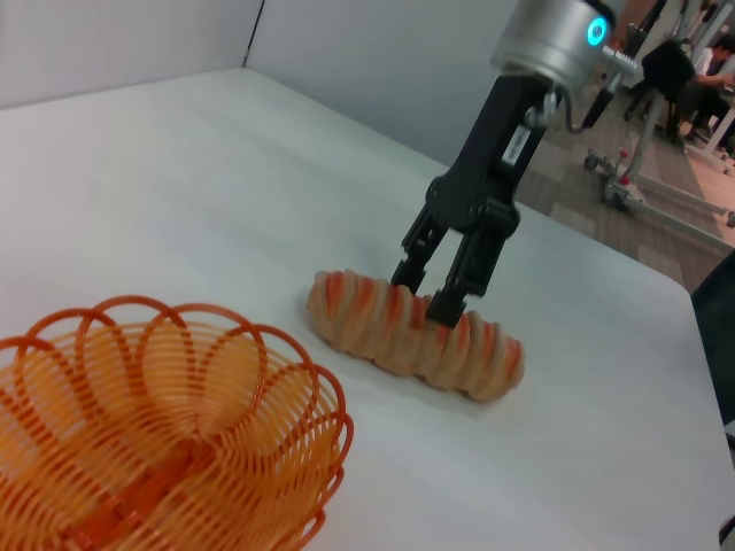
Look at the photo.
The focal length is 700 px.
[request] I'd like the distance from the camera to the crust at (414, 335).
[1] 201 millimetres [2] 395 millimetres
[reply] [2]
[request] how far between the crust at (414, 335) and point (385, 324)
[reply] 18 millimetres
[request] Give me the direct distance from point (209, 315) to point (667, 200).
[1] 7706 millimetres [2] 3842 millimetres
[reply] [2]
[request] Distance from camera: which is greater, point (360, 233) or point (727, 49)?
[1] point (727, 49) [2] point (360, 233)
[reply] [1]
[request] Measured from the camera, is point (271, 526) farther than point (641, 335)?
[1] No [2] Yes
[reply] [1]
[request] Which is more close to camera, point (667, 200) or point (209, 315)?
[1] point (667, 200) [2] point (209, 315)
[reply] [2]
[request] Distance of point (385, 324) from the lens?
[1] 738 millimetres [2] 1381 millimetres [3] 394 millimetres [4] 2585 millimetres
[reply] [3]
